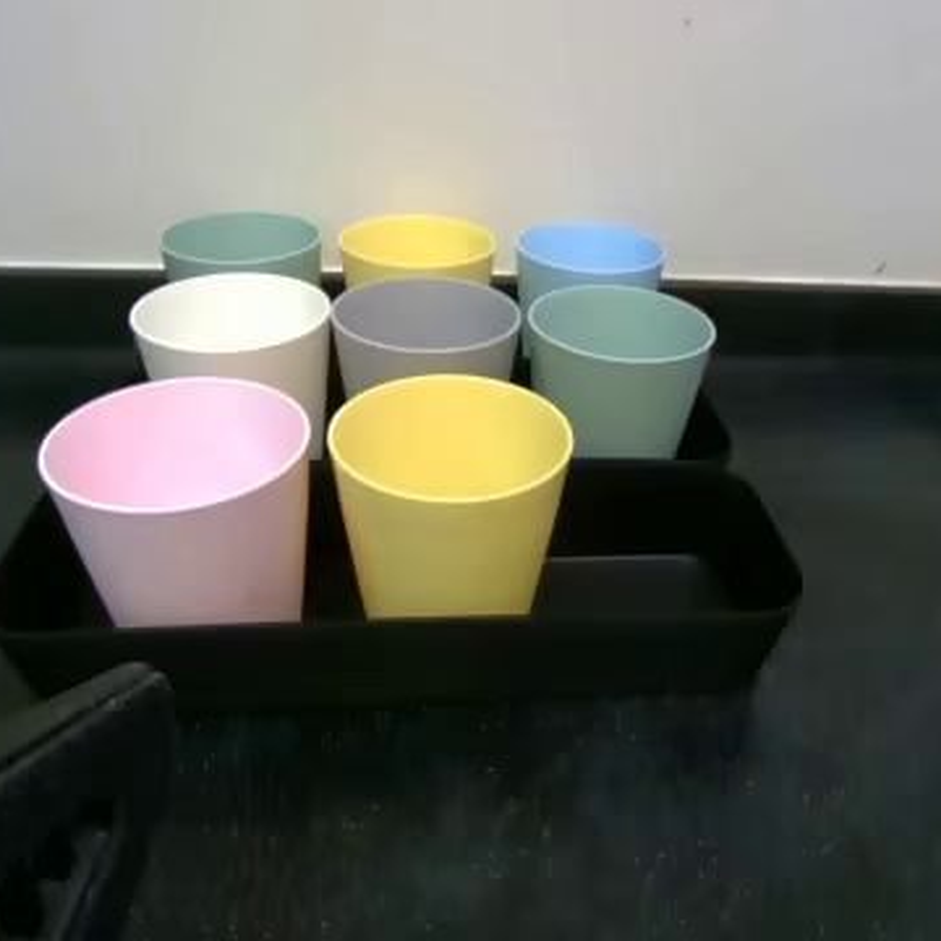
Operator: Someone sharing the camera's viewpoint is told to glance toward the pink cup seen at (171, 461). With 12 o'clock straight ahead, should they glance nearer 9 o'clock or 3 o'clock?
Robot: 9 o'clock
Operator: The pink cup seen at (171, 461) never gets reached by a sideways scan starting at the image centre if the scan goes which way, left or right?
Robot: right
Operator: If the yellow cup seen at (450, 443) and the green cup seen at (594, 330) traded places, would the green cup seen at (594, 330) end up to the left or right of the yellow cup seen at (450, 443)?
Robot: left
Operator: From the camera's view, which way should the yellow cup seen at (450, 443) be slid if it is meant to get closer to the green cup seen at (594, 330) sideways: left or right?
Robot: right
Operator: Which image direction, right or left, takes a centred tool away from the black tray seen at (670, 584)?
Robot: left
